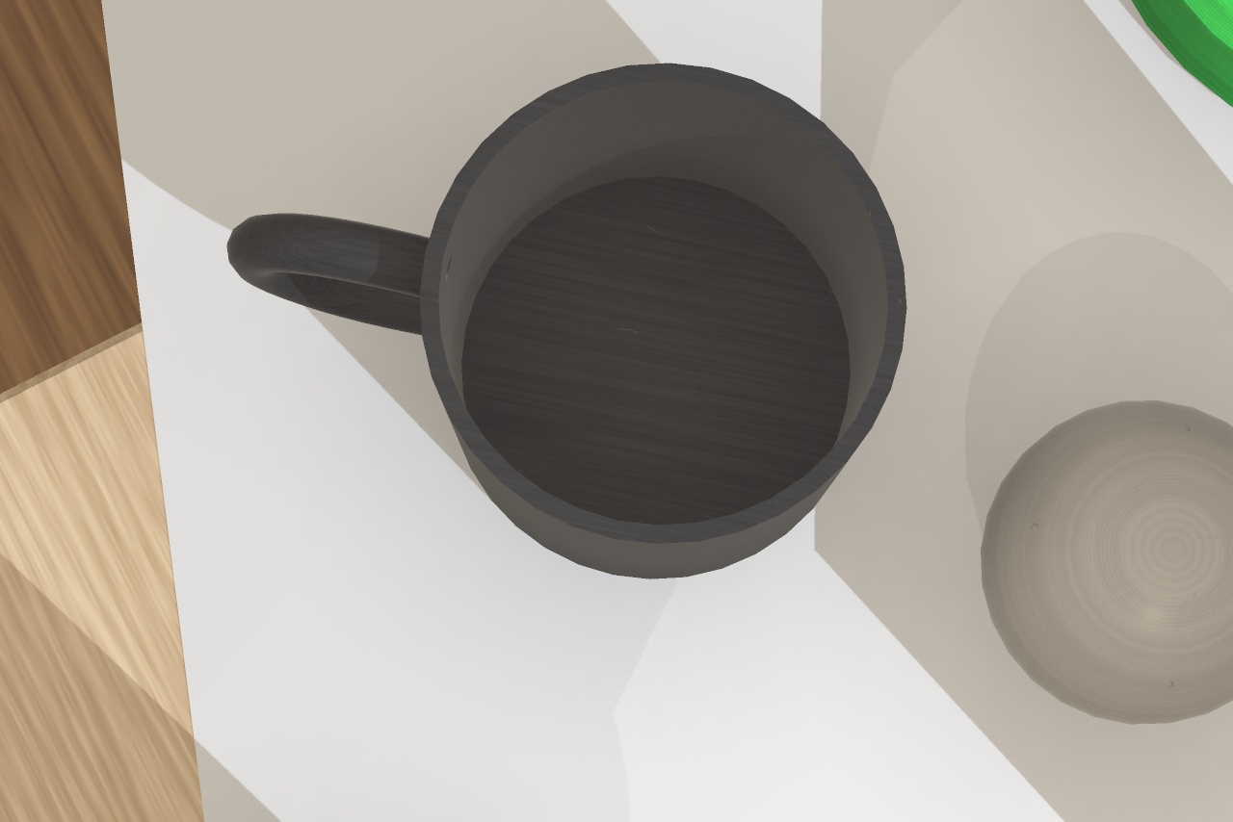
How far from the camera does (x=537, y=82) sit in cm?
57.9

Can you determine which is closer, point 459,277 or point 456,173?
point 459,277

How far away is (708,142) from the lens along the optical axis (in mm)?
537

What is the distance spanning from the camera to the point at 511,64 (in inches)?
22.80

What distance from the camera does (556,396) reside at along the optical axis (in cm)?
56.7

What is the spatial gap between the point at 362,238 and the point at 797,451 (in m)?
0.10

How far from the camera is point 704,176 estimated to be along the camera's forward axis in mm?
567

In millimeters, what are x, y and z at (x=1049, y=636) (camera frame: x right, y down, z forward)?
(73, 38, 522)

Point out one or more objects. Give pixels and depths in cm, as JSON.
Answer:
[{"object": "ball", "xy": [1119, 562], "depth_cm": 51.2}]

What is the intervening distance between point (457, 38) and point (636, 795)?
14.5 cm

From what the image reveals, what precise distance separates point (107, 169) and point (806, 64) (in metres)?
0.67

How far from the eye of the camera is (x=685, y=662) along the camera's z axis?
1.855 ft

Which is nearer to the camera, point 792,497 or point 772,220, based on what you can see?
point 792,497

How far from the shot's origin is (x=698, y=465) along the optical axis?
22.28 inches

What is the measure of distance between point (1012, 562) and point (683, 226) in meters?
0.09

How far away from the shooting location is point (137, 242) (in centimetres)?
57.5

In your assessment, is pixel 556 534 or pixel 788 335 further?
pixel 788 335

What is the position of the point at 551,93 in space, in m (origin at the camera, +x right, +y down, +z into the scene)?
(-0.010, -0.051, 0.496)
